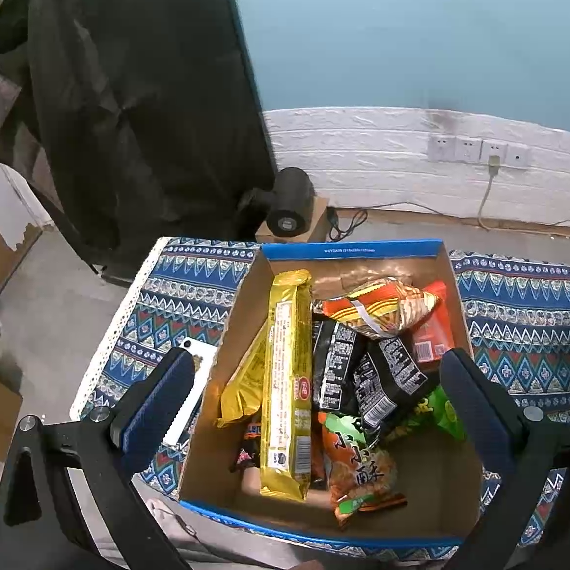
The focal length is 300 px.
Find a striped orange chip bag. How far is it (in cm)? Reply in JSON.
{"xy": [382, 308], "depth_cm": 24.6}
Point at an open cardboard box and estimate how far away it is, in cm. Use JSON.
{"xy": [352, 251], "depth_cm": 35.1}
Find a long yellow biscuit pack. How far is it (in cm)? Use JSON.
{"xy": [288, 374], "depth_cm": 24.5}
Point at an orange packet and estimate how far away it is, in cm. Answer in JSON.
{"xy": [357, 472], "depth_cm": 21.4}
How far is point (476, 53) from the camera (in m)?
0.560
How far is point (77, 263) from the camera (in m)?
1.202
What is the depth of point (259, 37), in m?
0.660
